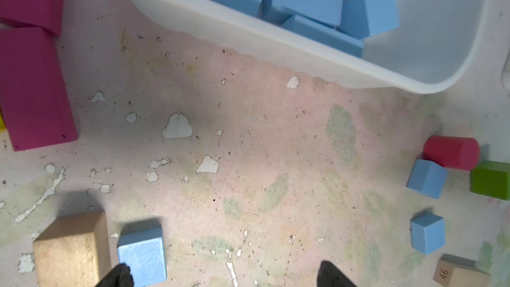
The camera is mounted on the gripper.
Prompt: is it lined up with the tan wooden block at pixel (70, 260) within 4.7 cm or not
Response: no

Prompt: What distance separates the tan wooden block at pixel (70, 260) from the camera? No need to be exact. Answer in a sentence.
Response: The tan wooden block at pixel (70, 260) is at a depth of 12 cm.

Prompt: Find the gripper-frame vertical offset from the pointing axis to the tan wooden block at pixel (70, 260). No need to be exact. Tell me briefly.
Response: Shift 2 cm down.

